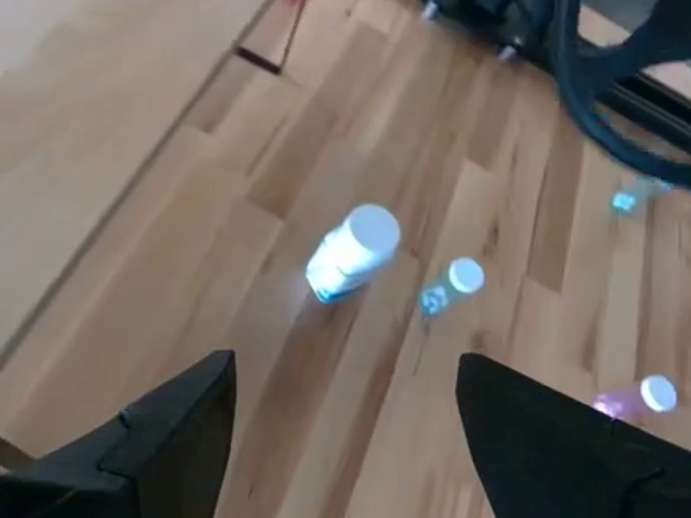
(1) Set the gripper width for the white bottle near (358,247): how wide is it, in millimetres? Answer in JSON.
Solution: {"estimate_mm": 44}
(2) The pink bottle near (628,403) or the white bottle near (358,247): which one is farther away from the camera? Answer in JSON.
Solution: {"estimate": "pink bottle"}
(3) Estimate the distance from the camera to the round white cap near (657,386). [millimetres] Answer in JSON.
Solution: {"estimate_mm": 395}
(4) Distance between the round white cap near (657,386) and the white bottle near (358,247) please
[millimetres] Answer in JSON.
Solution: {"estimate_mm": 264}
